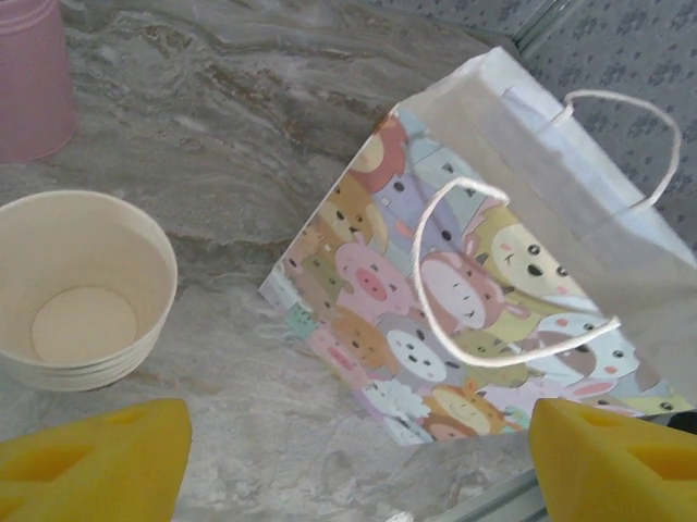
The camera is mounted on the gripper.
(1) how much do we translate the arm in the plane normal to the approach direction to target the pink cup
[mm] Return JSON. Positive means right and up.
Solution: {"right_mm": -248, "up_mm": 46}
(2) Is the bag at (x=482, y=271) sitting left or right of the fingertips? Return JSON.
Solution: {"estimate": "right"}
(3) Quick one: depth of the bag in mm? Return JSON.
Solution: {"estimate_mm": 225}
